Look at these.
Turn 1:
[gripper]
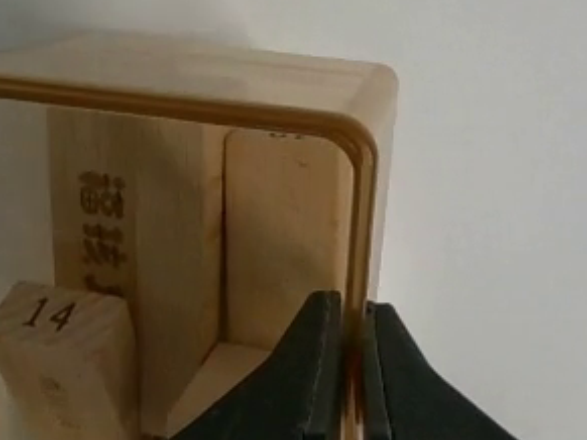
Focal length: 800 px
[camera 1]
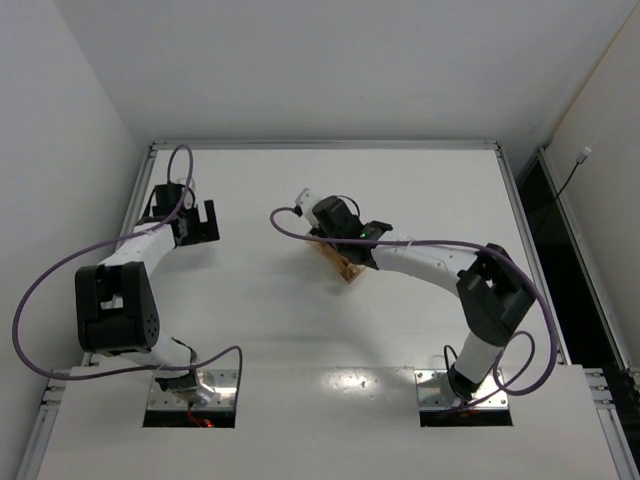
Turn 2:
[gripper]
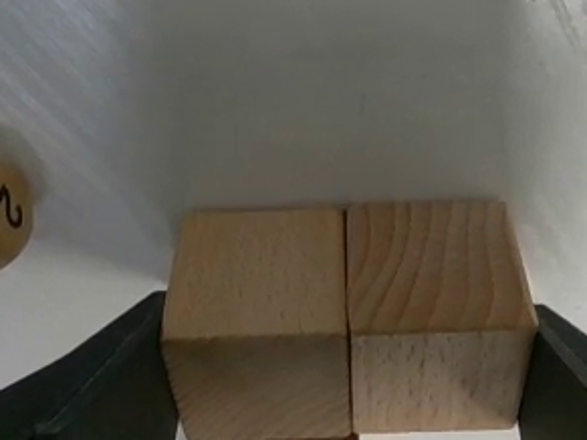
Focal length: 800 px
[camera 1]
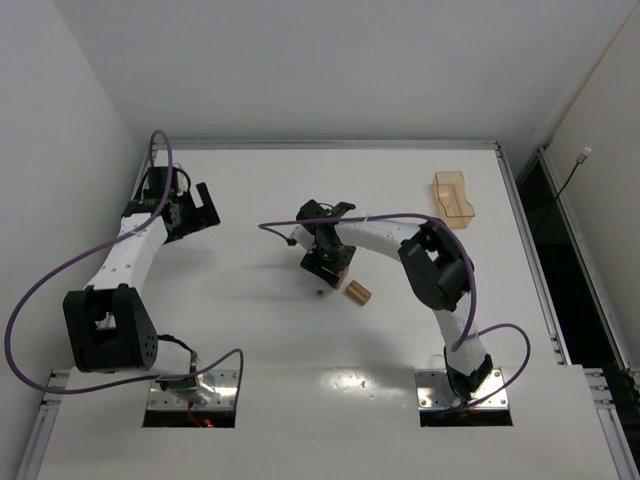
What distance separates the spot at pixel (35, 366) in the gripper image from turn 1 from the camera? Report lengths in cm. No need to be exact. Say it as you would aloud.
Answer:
Sixteen centimetres
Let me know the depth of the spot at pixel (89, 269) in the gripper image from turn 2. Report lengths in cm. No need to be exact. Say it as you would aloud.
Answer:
Sixteen centimetres
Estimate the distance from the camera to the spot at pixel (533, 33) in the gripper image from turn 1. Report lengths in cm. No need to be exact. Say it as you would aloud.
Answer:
Twenty-seven centimetres
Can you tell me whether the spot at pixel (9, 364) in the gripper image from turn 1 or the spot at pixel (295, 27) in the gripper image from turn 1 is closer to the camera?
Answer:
The spot at pixel (9, 364) in the gripper image from turn 1
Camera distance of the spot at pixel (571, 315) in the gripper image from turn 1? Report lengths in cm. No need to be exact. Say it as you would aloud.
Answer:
Thirty centimetres
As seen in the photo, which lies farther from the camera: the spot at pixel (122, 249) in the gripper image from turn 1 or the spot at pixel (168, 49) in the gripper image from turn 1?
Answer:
The spot at pixel (168, 49) in the gripper image from turn 1
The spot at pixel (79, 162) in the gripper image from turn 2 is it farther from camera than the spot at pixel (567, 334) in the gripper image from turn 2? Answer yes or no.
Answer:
Yes
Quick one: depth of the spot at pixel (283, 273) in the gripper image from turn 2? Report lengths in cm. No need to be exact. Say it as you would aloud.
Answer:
Thirteen centimetres
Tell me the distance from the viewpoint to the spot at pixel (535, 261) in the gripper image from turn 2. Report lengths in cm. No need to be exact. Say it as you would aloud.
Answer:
Fifteen centimetres
